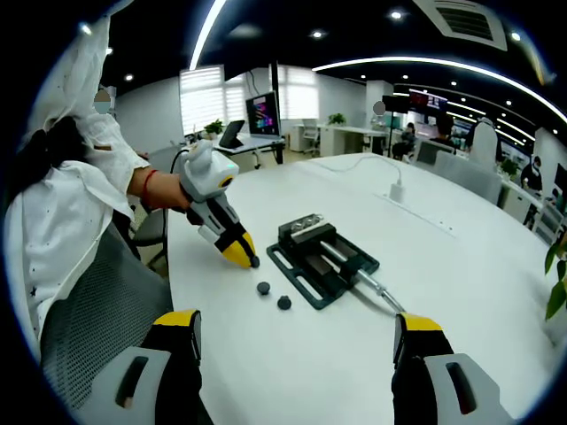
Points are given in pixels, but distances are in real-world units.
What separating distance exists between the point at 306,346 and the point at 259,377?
0.066 meters

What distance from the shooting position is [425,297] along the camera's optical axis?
221 millimetres

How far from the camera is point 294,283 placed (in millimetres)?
265

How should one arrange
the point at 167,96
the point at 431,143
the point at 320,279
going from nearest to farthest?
the point at 320,279 < the point at 431,143 < the point at 167,96

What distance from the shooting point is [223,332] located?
0.199m

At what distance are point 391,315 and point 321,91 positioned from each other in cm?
579.3

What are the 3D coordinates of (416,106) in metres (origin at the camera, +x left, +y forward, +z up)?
(-1.732, 1.804, 1.659)

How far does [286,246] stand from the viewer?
1.026 feet

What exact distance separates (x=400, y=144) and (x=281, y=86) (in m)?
3.261

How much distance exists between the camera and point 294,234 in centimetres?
29.5

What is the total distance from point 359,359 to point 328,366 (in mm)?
37

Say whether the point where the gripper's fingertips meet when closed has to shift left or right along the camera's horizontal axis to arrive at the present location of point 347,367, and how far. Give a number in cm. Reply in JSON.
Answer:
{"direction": "right", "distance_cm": 5.7}

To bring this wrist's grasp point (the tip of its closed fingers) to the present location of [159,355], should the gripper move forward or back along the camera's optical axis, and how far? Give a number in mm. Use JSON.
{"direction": "back", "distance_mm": 73}

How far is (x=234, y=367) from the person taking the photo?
160 mm

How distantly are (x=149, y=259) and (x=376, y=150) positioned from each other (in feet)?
13.539

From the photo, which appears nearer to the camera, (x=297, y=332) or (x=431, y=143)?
(x=297, y=332)

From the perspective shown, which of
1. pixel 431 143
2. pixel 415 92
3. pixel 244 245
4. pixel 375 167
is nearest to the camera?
pixel 244 245

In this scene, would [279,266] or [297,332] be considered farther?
[279,266]

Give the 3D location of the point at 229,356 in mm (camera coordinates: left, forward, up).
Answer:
(74, 172, -153)

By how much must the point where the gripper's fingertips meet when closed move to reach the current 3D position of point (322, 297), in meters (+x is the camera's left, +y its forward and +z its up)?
(-0.037, 0.121, -0.038)

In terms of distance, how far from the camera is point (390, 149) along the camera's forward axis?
3.350 meters

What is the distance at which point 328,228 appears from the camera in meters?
0.308

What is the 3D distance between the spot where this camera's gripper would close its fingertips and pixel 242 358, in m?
0.119

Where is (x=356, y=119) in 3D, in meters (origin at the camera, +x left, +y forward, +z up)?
(-2.131, 5.313, 3.521)

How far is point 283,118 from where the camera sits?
435.9cm

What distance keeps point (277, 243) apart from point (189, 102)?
4.527 meters

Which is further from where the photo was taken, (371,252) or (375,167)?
(375,167)
